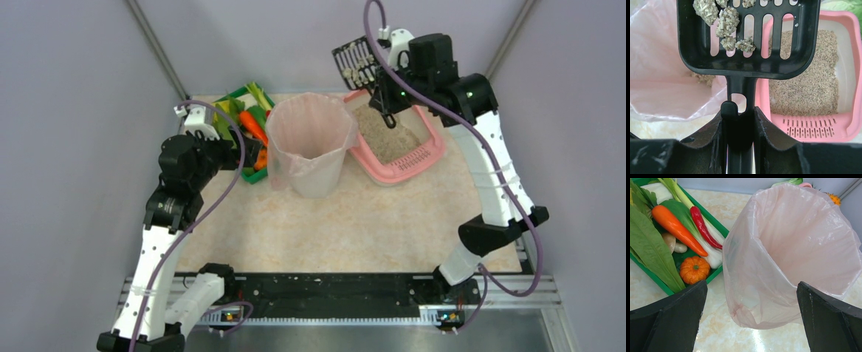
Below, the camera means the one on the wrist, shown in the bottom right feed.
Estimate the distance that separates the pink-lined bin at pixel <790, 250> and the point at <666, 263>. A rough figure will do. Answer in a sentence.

A straight line from the pink-lined bin at pixel <790, 250> to the point at <666, 263> would be 30 cm long.

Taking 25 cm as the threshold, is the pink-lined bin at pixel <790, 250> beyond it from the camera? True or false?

True

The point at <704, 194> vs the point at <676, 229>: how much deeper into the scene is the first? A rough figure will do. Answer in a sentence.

The front-to-back separation from the point at <676, 229> back to the point at <704, 194> is 20 cm.

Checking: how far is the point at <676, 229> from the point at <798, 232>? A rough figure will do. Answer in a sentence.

Measured point to point, the point at <676, 229> and the point at <798, 232> are 30 cm apart.

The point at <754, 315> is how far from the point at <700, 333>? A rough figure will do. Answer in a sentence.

As the crow flies, the point at <700, 333> to the point at <754, 315> is 19 cm.

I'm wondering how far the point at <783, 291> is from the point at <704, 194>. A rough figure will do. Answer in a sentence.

Measured point to point, the point at <704, 194> and the point at <783, 291> are 53 cm apart.

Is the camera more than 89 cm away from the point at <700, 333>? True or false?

False

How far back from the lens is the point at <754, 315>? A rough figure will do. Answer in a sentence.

Seen from the camera, the point at <754, 315> lies at a depth of 30 cm.

